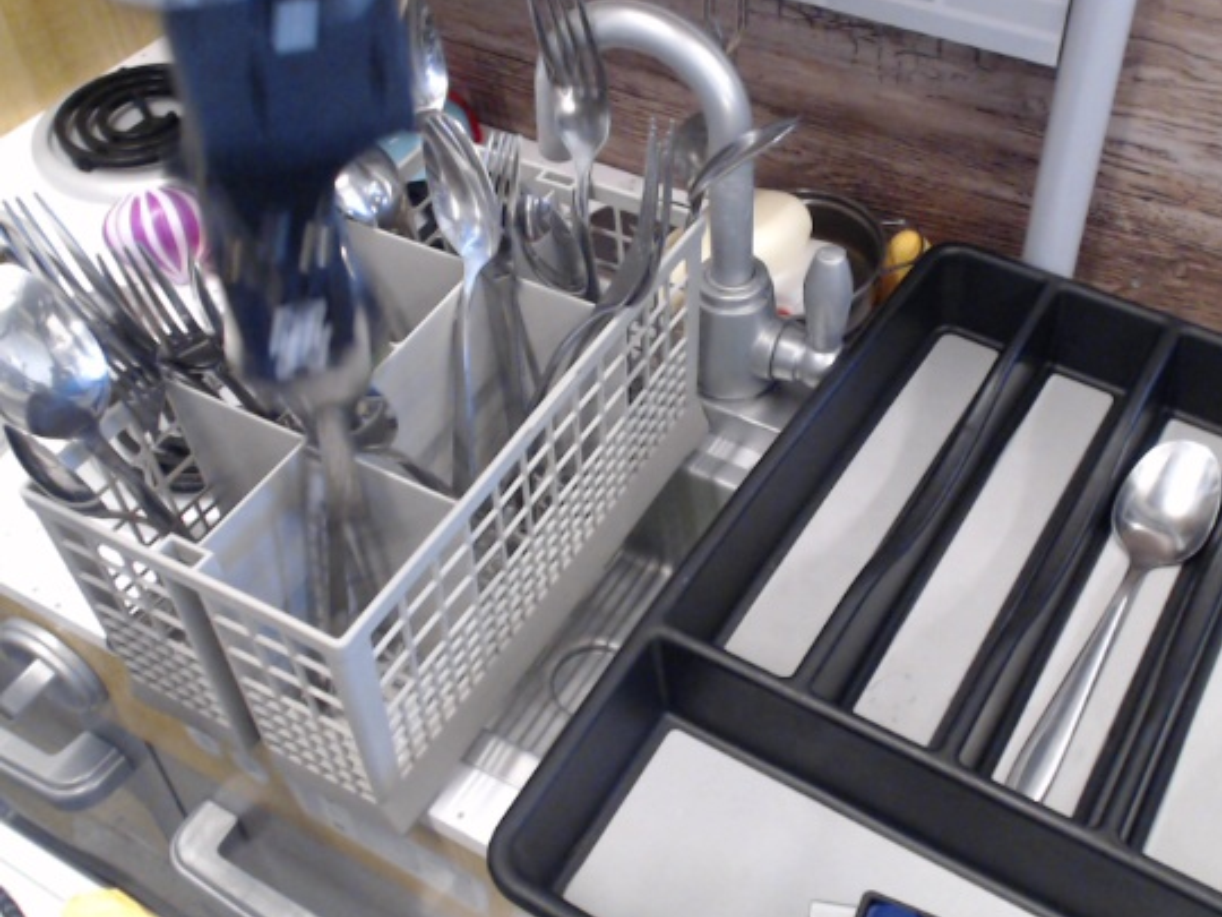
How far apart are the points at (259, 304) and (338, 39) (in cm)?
7.1
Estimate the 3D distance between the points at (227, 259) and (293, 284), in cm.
3.1
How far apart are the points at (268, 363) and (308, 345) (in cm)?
4.7
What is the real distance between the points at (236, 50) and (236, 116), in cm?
1.5
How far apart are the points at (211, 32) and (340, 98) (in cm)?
2.9
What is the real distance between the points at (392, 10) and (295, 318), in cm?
6.6
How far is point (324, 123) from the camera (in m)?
0.29
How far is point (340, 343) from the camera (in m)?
0.34
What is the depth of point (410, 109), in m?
0.30
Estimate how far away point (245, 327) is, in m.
0.32
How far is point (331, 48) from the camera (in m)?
0.28
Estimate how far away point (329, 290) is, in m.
0.33
